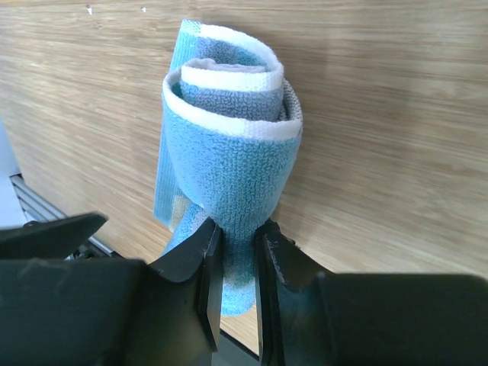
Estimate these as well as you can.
Prompt: How far must the fingertips go to be at the blue towel at (231, 133)?
Response: around 6.2cm

